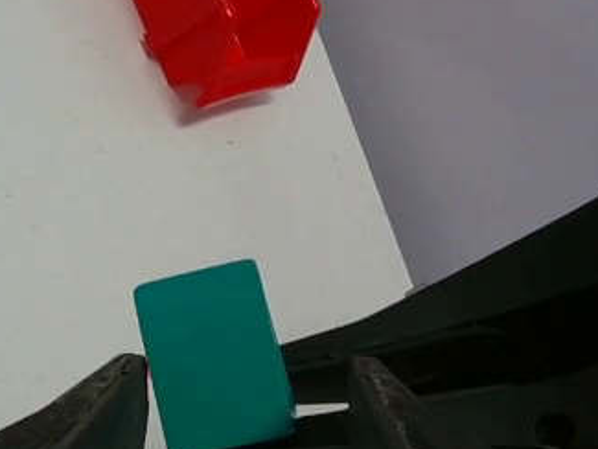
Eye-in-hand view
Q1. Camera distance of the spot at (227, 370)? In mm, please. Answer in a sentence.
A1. The distance from the camera to the spot at (227, 370) is 142 millimeters.

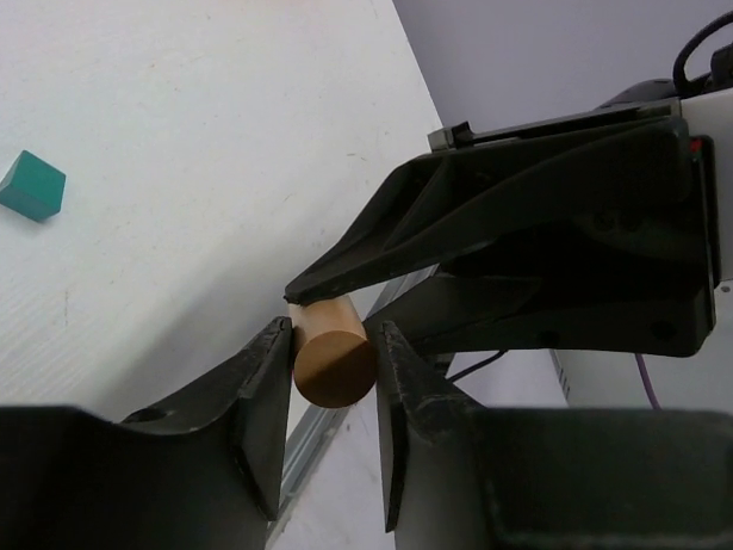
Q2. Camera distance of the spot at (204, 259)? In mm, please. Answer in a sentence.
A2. The distance from the camera to the spot at (204, 259) is 351 millimeters.

